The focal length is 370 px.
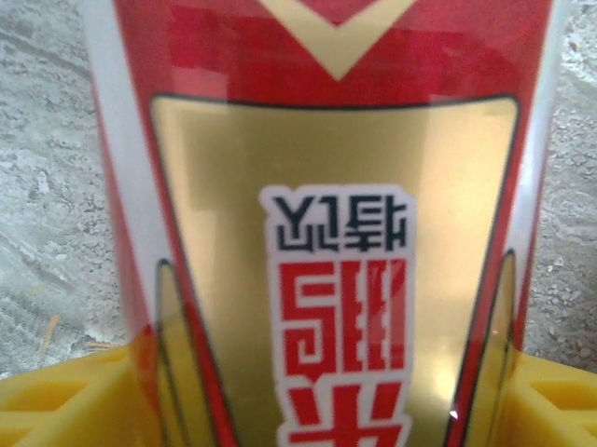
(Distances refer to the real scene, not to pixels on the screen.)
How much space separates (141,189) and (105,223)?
0.176 ft

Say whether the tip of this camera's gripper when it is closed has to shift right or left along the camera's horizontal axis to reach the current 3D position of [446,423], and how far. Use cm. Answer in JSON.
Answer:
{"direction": "right", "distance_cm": 2.2}

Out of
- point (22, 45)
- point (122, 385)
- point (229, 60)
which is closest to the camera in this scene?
point (229, 60)

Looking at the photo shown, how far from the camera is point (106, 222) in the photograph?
0.101 meters

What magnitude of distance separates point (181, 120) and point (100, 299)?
75mm

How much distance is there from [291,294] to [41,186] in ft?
0.280

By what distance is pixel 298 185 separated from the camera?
0.175 feet

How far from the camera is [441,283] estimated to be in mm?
57

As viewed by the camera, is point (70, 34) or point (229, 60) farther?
point (70, 34)

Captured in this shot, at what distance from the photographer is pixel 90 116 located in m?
0.097

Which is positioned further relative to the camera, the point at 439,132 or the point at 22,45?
the point at 22,45

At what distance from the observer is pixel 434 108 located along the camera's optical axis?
54 mm

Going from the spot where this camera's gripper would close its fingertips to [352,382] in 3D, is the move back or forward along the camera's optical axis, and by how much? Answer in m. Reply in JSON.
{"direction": "back", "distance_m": 0.037}

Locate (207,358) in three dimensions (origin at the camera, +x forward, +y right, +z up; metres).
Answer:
(0.057, -0.015, -0.021)

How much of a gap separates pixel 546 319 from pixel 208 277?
0.360 ft

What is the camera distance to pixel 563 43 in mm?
102

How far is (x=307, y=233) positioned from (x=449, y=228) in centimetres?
2.2

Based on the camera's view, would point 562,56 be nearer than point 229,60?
No

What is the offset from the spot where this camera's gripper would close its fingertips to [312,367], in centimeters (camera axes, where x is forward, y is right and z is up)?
(-3.7, 0.0, 1.3)

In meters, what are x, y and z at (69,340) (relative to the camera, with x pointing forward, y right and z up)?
(0.105, -0.068, -0.034)

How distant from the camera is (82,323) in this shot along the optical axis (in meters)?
0.105

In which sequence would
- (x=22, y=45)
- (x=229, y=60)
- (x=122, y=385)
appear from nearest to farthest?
1. (x=229, y=60)
2. (x=122, y=385)
3. (x=22, y=45)

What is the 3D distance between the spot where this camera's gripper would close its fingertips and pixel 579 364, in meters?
0.091

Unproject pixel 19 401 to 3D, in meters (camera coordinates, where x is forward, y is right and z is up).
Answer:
(0.065, -0.051, -0.032)

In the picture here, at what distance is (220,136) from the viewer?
0.053 m

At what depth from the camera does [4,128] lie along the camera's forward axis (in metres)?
0.096

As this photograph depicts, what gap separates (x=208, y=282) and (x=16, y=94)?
0.085 m
